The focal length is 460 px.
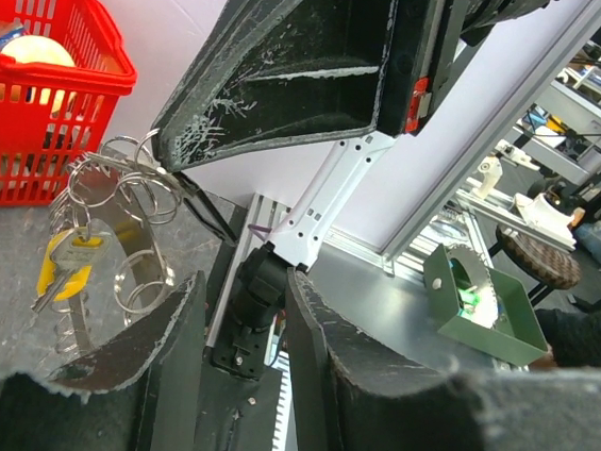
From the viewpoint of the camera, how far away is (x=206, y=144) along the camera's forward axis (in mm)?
145

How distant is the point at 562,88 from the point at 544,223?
0.637m

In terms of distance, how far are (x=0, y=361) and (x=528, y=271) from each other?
1640 millimetres

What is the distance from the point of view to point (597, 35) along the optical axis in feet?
2.747

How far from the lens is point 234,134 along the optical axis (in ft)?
0.497

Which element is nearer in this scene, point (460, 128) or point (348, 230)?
point (460, 128)

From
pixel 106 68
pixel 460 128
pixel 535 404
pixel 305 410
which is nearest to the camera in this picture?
pixel 535 404

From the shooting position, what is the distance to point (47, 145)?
558 mm

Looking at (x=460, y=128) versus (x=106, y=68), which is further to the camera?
(x=460, y=128)

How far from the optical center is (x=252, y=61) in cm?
14.3

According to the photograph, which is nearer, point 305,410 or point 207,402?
point 305,410

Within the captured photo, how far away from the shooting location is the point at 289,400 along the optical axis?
0.600m

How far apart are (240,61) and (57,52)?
598mm

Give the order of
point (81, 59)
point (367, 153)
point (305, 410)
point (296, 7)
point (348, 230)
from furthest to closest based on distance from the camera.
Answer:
point (348, 230), point (81, 59), point (367, 153), point (296, 7), point (305, 410)

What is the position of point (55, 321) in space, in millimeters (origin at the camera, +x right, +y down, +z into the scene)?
(-285, 113, 507)

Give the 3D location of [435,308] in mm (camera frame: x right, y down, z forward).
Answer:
(245, 154, 875)

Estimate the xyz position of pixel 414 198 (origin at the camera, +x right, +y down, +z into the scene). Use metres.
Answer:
(0.207, -0.050, 0.876)

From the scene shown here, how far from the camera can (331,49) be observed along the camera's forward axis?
163 mm

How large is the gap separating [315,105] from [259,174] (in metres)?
0.706

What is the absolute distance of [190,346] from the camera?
101 mm

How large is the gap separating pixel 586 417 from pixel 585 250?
4.404 metres

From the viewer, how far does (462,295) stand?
923mm
